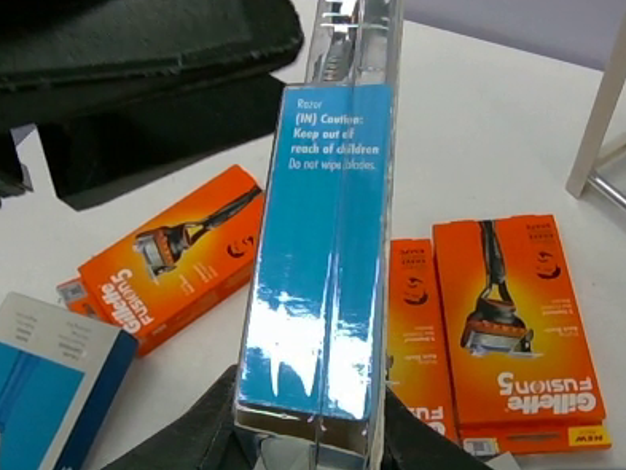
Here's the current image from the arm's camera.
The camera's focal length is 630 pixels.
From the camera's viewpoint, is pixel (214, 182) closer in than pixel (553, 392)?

No

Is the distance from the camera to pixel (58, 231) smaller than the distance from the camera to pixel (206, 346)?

No

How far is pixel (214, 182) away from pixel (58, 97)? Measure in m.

0.448

